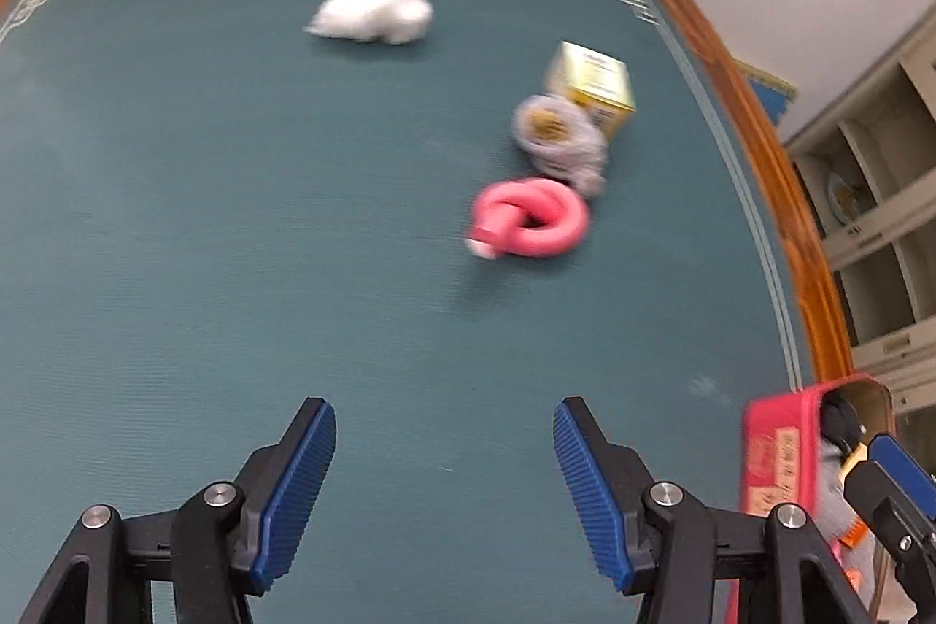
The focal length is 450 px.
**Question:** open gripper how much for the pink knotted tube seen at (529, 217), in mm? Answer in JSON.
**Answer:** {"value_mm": 45}

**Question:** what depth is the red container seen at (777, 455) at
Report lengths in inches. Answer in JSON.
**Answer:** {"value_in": 8.5}

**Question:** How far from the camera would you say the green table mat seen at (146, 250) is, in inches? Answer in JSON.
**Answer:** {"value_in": 8.3}

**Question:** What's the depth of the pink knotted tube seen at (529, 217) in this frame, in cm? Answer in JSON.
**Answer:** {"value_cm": 25.1}

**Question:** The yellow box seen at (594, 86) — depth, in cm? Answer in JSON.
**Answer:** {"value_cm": 26.0}

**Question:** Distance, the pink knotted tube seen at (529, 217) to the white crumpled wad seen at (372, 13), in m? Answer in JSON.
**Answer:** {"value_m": 0.176}

